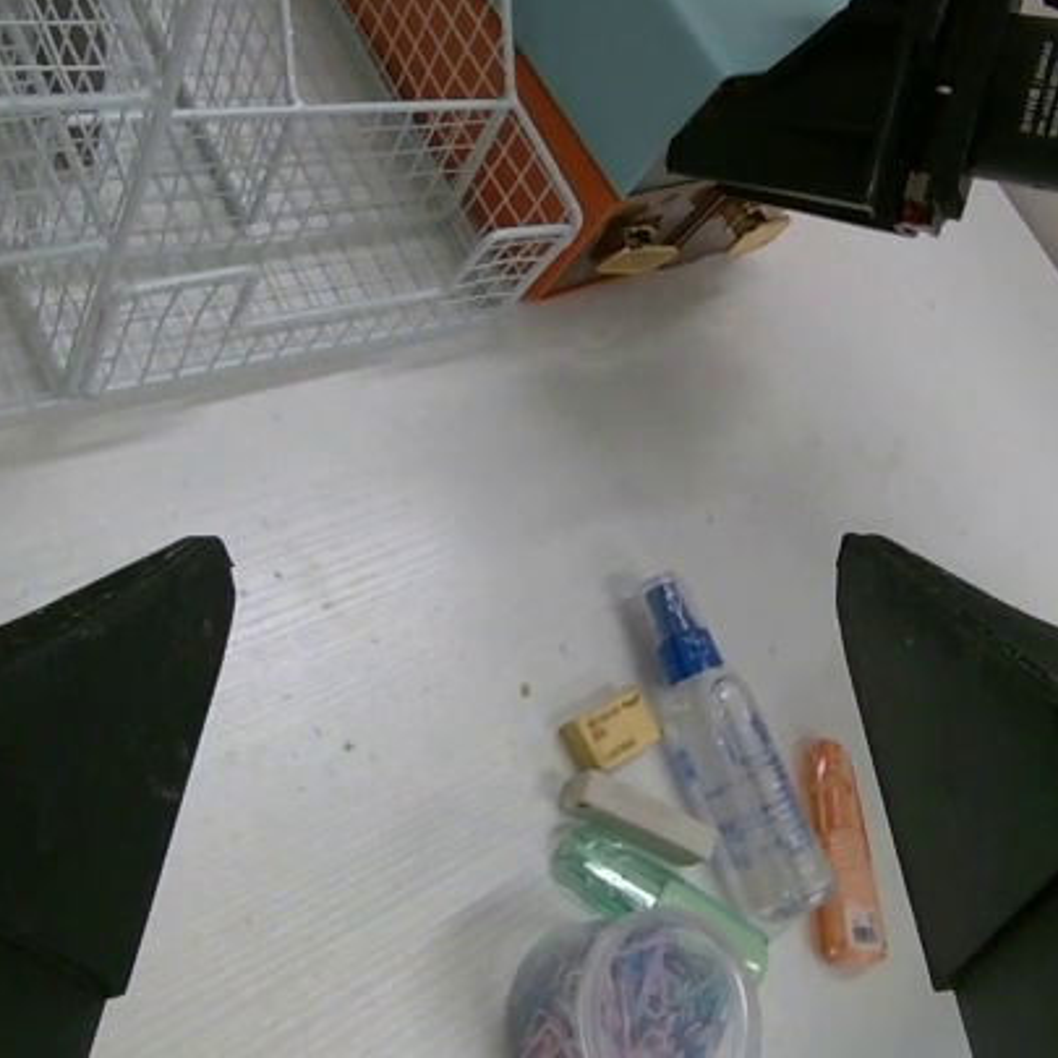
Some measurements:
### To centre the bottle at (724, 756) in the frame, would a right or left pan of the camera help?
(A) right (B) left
A

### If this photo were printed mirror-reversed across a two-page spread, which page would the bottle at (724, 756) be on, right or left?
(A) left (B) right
A

